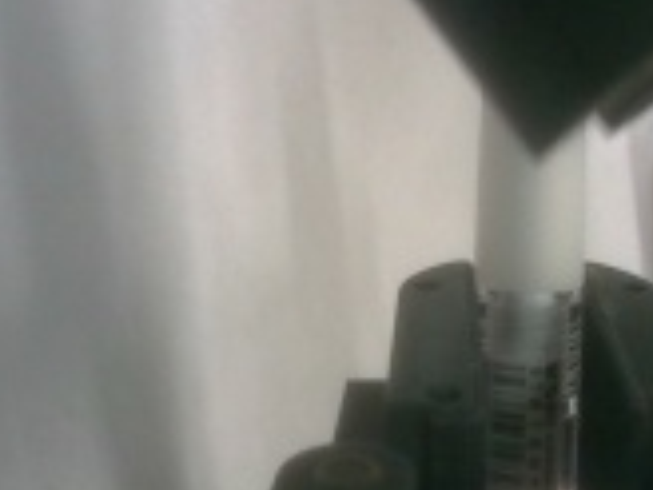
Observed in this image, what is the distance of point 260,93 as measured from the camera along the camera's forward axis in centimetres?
14.2

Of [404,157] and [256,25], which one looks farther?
[404,157]

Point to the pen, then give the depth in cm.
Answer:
[527,205], 8.6 cm

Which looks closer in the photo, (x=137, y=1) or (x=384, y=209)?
(x=137, y=1)

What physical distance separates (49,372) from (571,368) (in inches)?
2.43

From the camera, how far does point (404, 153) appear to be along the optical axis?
6.76 inches

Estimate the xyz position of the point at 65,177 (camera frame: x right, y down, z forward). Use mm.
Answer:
(-32, -8, 113)

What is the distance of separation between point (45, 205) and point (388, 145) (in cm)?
7.5

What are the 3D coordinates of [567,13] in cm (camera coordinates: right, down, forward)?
(1.8, -1.7, 6.3)

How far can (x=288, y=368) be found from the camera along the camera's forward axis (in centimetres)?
13.9

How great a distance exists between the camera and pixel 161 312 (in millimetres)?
121

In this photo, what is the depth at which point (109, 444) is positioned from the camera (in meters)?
0.113

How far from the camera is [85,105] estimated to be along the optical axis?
0.382 ft

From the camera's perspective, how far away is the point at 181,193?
0.127 m

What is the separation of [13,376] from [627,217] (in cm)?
21.0

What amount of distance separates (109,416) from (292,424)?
0.110 feet

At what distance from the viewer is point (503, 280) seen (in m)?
0.086

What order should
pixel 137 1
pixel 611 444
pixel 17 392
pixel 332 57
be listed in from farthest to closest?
pixel 332 57 > pixel 137 1 > pixel 17 392 > pixel 611 444
